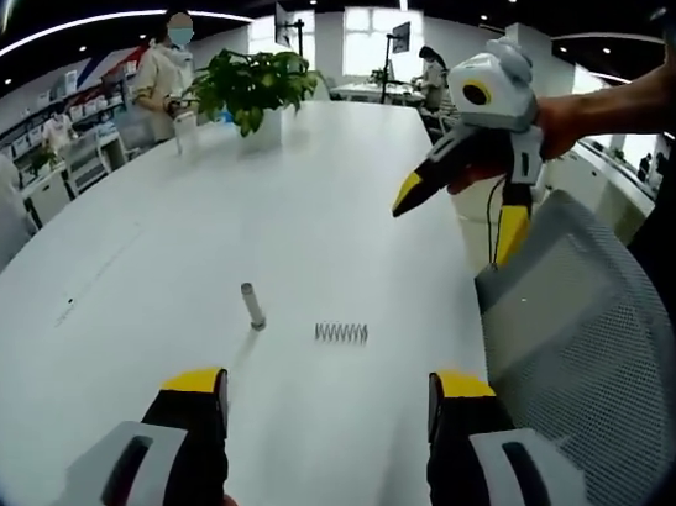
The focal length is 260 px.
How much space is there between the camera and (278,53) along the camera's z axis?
21.69 inches

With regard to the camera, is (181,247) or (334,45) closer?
(181,247)

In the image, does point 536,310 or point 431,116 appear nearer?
point 536,310

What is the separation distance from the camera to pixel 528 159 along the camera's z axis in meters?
0.162

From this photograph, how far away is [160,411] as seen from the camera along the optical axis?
0.061 meters

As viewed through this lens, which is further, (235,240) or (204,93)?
(204,93)

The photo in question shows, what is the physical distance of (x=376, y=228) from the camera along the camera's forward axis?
40.1 cm

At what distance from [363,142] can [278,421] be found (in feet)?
2.565

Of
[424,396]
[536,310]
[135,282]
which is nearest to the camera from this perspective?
[424,396]

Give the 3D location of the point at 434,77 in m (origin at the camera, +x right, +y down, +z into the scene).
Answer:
(1.211, -2.198, 2.563)

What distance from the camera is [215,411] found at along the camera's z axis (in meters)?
0.072

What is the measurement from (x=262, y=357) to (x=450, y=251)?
11.47 inches

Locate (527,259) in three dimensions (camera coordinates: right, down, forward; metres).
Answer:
(0.229, 0.008, 0.257)

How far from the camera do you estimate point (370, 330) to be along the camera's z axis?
0.855 feet

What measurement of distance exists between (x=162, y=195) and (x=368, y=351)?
57.9 centimetres

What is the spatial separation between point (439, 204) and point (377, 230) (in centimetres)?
16.2

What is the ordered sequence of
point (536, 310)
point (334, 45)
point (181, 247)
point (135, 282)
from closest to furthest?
point (536, 310)
point (135, 282)
point (181, 247)
point (334, 45)

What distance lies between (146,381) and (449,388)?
277mm

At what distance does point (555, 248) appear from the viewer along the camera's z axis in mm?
221

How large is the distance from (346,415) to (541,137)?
29.1cm

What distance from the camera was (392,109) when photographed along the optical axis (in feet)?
4.769

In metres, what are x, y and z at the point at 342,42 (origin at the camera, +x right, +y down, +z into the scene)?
(0.124, -4.407, 4.160)

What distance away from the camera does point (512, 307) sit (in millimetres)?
267
